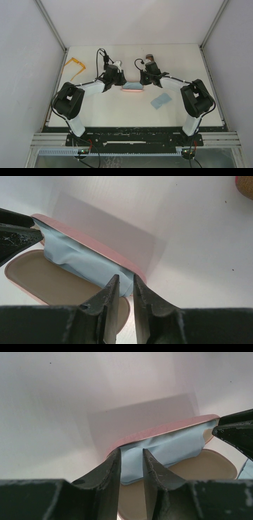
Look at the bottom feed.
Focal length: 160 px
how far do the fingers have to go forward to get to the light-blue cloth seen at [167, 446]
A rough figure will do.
About 3cm

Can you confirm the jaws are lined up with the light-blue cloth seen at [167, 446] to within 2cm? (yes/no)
No

